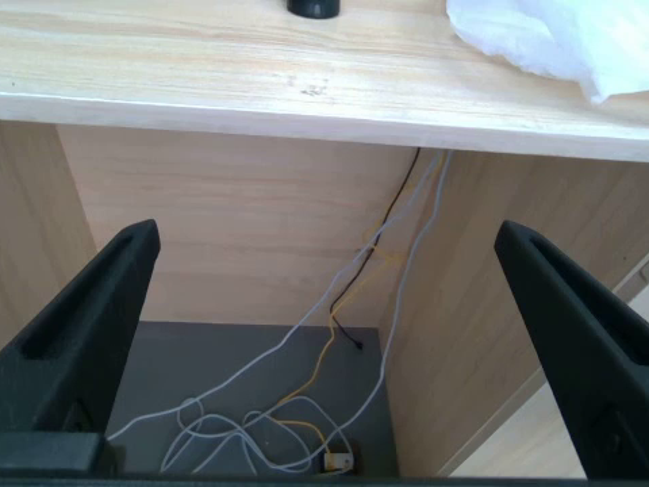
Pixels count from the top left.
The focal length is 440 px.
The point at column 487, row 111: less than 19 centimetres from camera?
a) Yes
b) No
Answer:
b
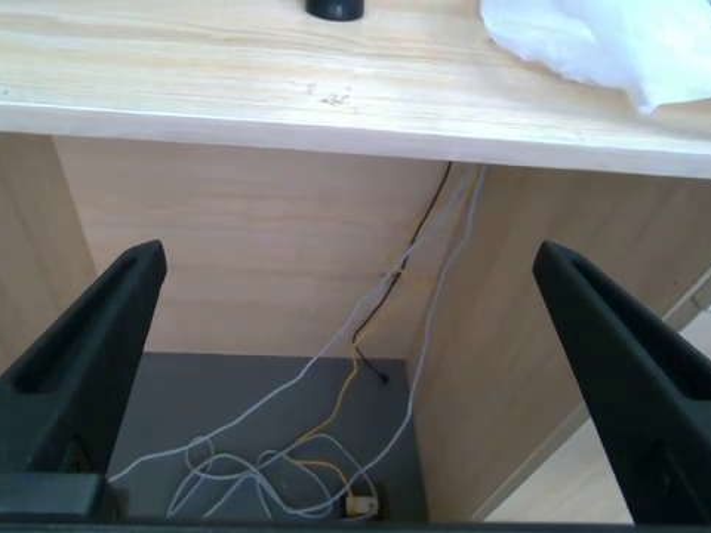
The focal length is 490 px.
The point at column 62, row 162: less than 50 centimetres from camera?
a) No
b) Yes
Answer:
a
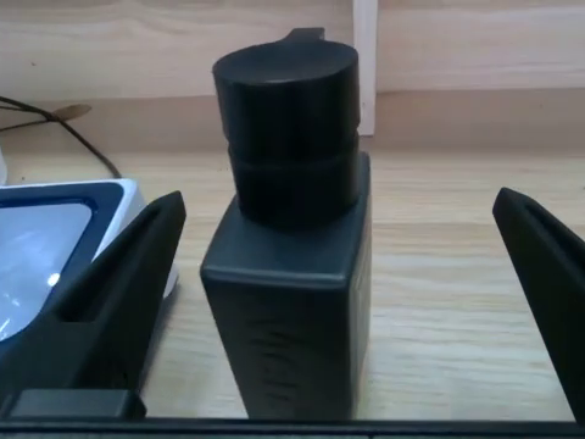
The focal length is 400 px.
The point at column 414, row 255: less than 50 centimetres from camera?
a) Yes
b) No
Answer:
a
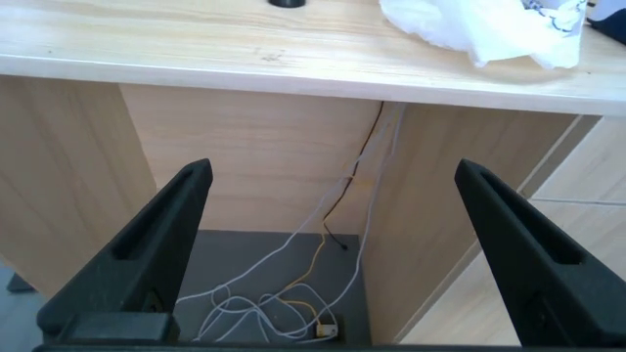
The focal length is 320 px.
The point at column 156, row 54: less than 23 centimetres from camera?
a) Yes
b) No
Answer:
b
